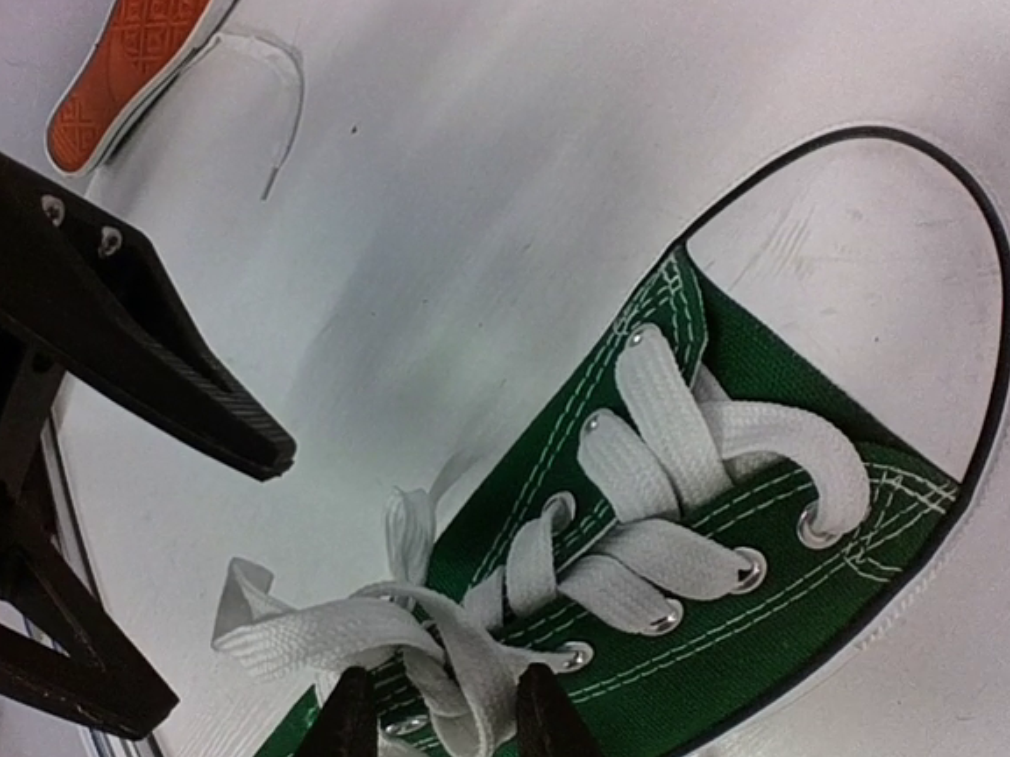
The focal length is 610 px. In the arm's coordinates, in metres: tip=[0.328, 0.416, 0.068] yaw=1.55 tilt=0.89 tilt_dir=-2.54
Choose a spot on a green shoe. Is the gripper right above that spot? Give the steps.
Green shoe: at (751, 474)
Spot straight below the gripper: (462, 684)
Error right in the image ≈ 0.045 m
Error up in the image ≈ 0.034 m
Image right, in the arm's axes = (cos(yaw), sin(yaw)) = (cos(1.55), sin(1.55)) = (0.021, 1.000)
Image up, in the arm's axes = (-sin(yaw), cos(yaw)) = (-1.000, 0.021)
Move = error right × image right + error up × image up = 0.045 × (0.021, 1.000) + 0.034 × (-1.000, 0.021) = (-0.033, 0.046) m
New position = tip + move = (0.328, 0.416) + (-0.033, 0.046) = (0.295, 0.462) m
Distance to move = √((-0.033)² + 0.046²) = 0.057 m
Lined up (within 0.02 m)? 0.057 ≥ 0.02, so no
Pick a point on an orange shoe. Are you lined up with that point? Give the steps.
Orange shoe: at (170, 6)
Spot straight below the gripper: (462, 684)
Error right in the image ≈ -0.260 m
Error up in the image ≈ 0.364 m
Image right, in the arm's axes = (cos(yaw), sin(yaw)) = (cos(1.55), sin(1.55)) = (0.021, 1.000)
Image up, in the arm's axes = (-sin(yaw), cos(yaw)) = (-1.000, 0.021)
Move = error right × image right + error up × image up = -0.260 × (0.021, 1.000) + 0.364 × (-1.000, 0.021) = (-0.369, -0.252) m
New position = tip + move = (0.328, 0.416) + (-0.369, -0.252) = (-0.041, 0.164) m
Distance to move = √((-0.369)² + (-0.252)²) = 0.447 m
Lined up (within 0.02 m)? 0.447 ≥ 0.02, so no
